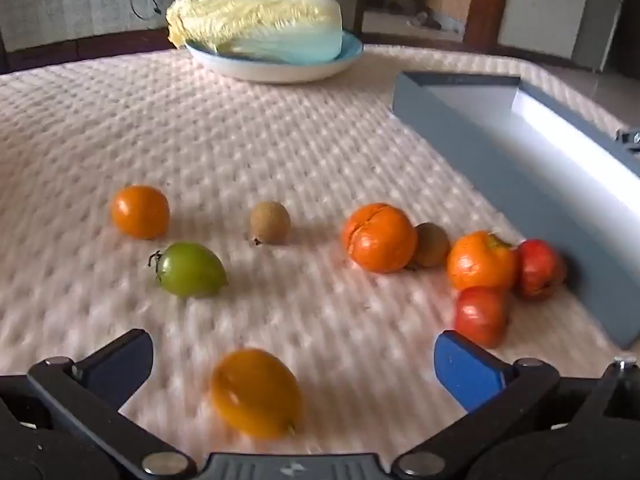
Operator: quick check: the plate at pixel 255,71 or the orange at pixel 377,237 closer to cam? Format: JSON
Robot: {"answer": "orange"}
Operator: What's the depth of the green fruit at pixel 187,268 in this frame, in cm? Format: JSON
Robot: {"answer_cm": 18.7}
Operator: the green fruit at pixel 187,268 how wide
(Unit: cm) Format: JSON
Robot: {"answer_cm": 2.9}
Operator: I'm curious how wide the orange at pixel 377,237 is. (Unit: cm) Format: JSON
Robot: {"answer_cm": 3.4}
